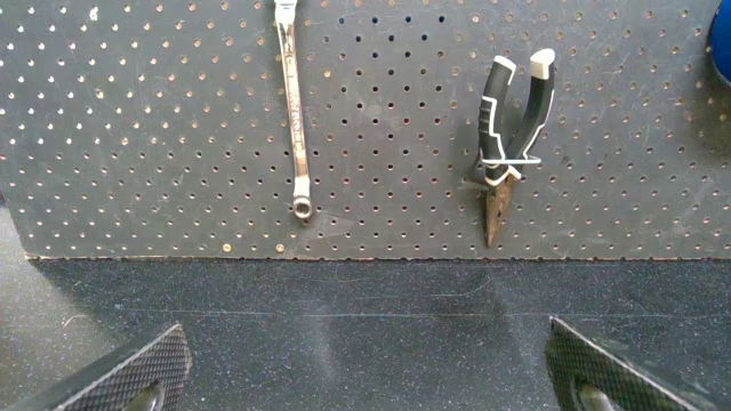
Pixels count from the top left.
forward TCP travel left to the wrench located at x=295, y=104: 236mm
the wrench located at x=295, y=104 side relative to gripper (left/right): Left
